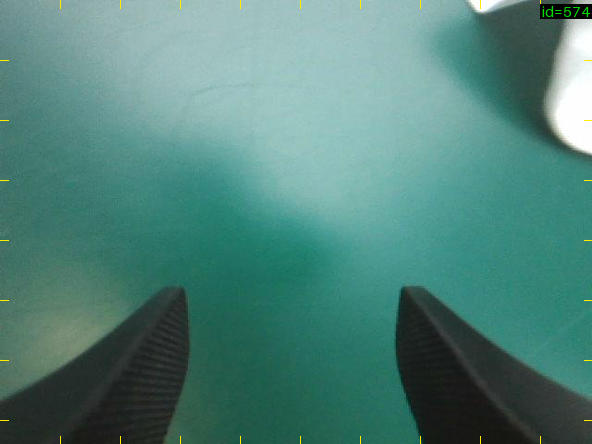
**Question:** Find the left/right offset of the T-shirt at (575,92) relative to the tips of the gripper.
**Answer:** Right 11.7 centimeters.

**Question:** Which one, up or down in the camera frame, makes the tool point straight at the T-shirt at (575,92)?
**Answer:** Up.

